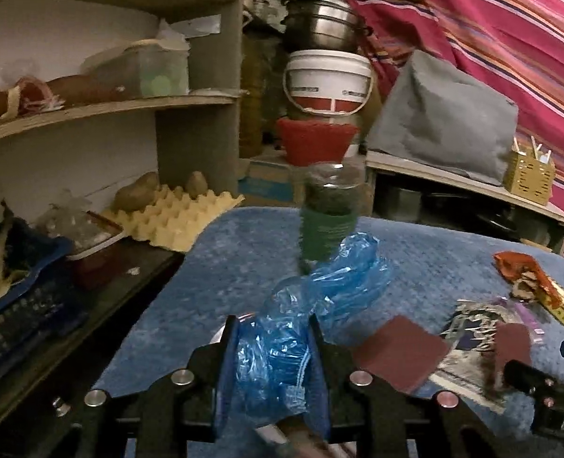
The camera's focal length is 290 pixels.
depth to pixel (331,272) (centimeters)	15
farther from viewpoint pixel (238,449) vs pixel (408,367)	pixel (408,367)
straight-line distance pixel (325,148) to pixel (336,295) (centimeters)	66
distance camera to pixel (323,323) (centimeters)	13
